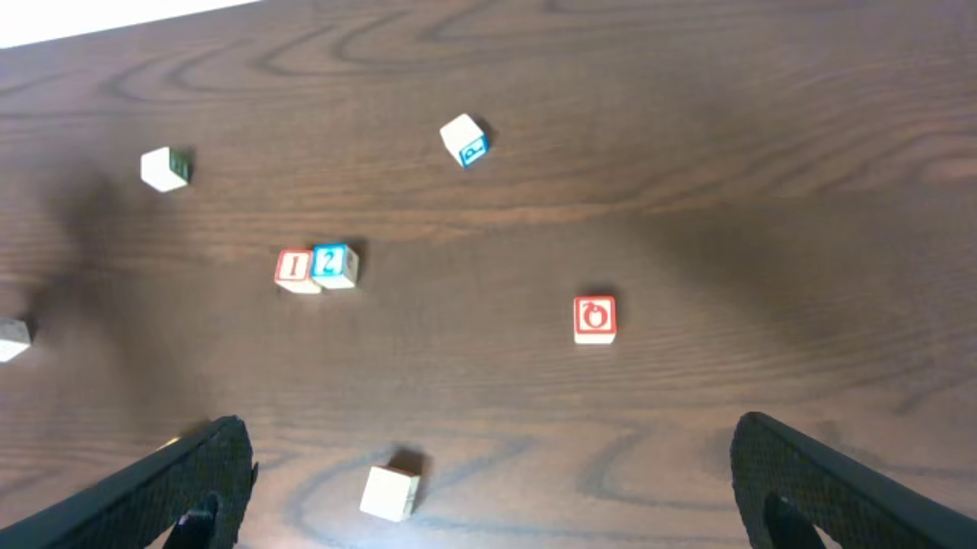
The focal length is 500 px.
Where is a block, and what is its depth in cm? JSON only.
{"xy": [391, 485], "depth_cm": 35.6}
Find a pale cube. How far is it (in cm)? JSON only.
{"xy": [164, 166], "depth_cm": 49.3}
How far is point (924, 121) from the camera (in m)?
0.416
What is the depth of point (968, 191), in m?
0.391
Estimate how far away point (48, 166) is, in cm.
56.0
